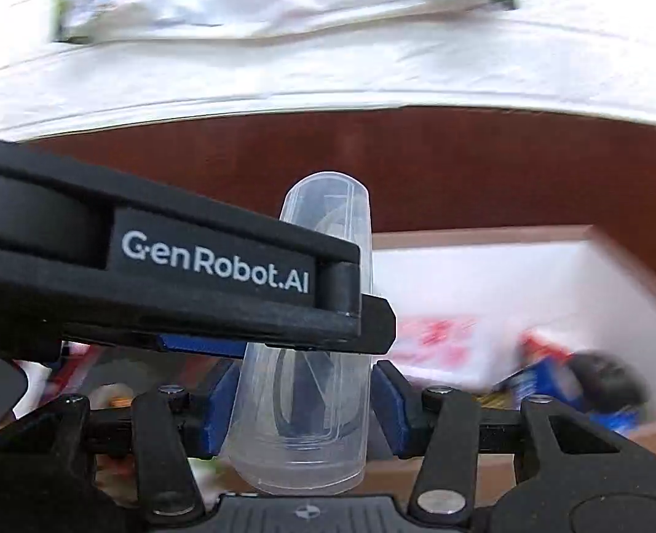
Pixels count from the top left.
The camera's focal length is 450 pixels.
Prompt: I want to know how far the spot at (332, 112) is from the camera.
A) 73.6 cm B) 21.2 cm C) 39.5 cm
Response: C) 39.5 cm

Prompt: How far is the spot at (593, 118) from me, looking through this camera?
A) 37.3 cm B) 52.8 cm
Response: A) 37.3 cm

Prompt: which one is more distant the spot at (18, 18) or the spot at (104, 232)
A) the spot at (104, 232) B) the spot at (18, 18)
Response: B) the spot at (18, 18)

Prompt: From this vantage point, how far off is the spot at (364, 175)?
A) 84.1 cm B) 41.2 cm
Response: B) 41.2 cm

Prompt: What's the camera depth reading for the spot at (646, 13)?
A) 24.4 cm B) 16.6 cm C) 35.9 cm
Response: C) 35.9 cm

